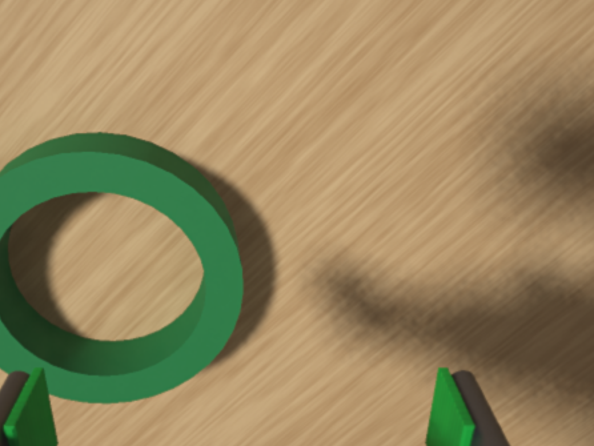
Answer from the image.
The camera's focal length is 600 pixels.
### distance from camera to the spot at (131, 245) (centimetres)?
roughly 23.2 centimetres

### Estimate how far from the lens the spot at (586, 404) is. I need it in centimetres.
roughly 30.4 centimetres

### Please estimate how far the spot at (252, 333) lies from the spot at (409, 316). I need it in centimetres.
roughly 6.9 centimetres

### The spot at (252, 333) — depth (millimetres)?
roughly 257 millimetres

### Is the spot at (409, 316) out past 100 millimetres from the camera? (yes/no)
yes

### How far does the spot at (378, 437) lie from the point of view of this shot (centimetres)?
roughly 29.2 centimetres

